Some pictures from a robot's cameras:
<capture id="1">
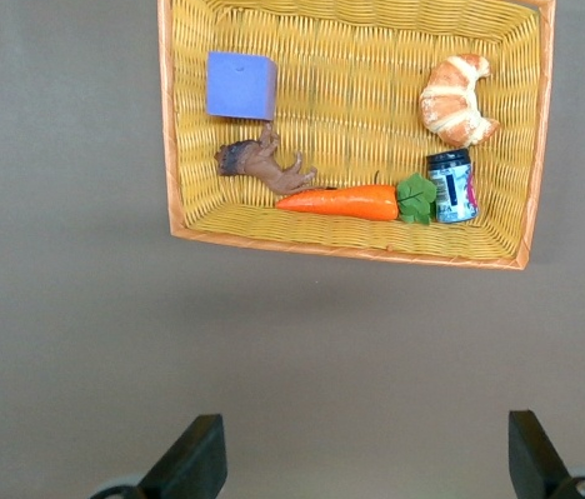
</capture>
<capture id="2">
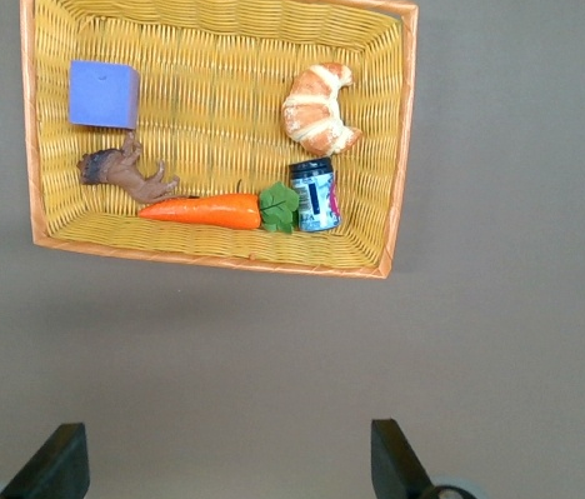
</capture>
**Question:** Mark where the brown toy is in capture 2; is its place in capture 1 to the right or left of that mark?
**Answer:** Right.

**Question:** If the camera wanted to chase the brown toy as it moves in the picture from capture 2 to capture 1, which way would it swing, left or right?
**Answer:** Right.

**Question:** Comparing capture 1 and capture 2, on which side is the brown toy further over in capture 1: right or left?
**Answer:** Right.

